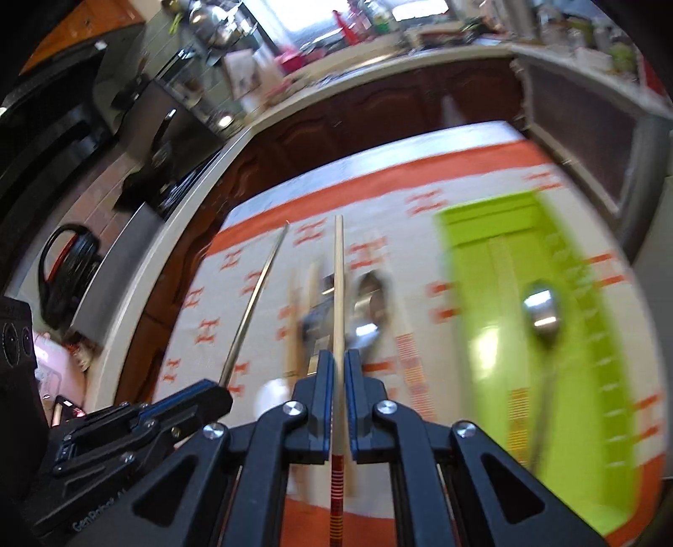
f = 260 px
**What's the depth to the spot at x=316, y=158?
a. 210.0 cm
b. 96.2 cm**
b. 96.2 cm

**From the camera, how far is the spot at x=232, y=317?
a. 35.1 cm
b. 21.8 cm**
a. 35.1 cm

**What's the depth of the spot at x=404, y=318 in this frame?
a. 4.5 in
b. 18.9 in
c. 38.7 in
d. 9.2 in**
d. 9.2 in

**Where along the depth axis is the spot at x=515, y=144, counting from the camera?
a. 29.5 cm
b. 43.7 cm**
a. 29.5 cm

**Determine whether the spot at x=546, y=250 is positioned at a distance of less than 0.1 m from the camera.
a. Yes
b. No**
b. No

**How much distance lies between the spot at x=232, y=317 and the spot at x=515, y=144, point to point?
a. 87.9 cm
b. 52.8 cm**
b. 52.8 cm

